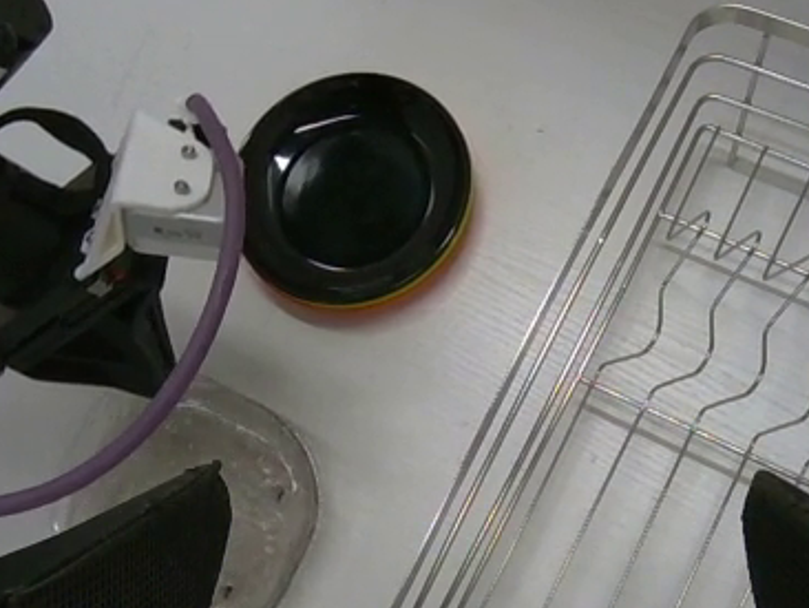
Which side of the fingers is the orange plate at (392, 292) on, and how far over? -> 0.070 m left.
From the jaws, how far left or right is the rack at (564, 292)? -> 0.031 m right.
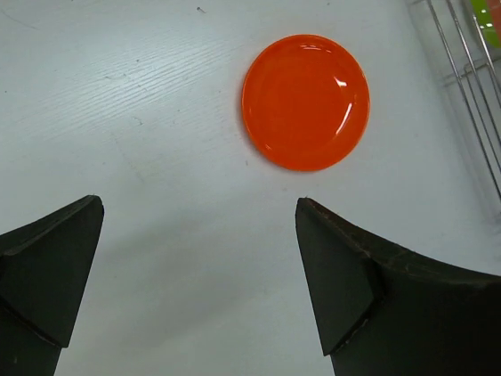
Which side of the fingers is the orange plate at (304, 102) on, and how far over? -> 0.112 m right.
